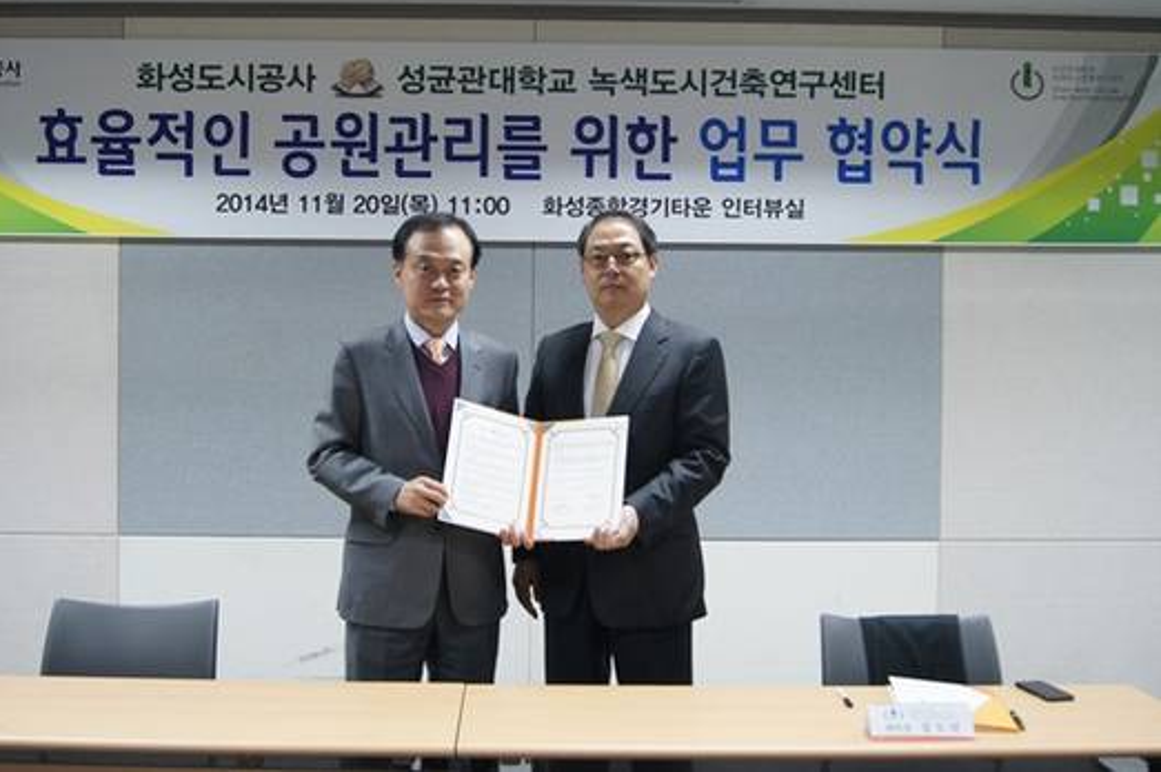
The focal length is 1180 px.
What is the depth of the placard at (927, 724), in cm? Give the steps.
Edges: (866, 721), (974, 721)
Physical span: about 20.3 cm
Span in the image = 974 - 866 = 108 px
Distance = focal length * physical span / span in the image = 1180 * 20.3 / 108 = 221.8 cm
